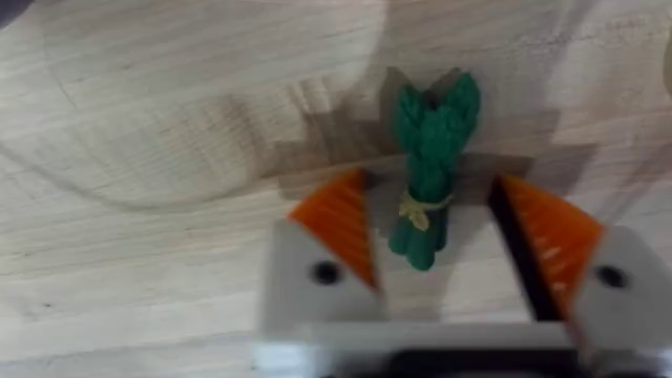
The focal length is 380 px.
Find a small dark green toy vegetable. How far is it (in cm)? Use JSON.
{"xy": [429, 180], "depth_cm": 16.6}
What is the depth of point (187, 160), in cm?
17.9
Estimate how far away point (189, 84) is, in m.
0.160
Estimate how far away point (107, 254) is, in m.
0.208
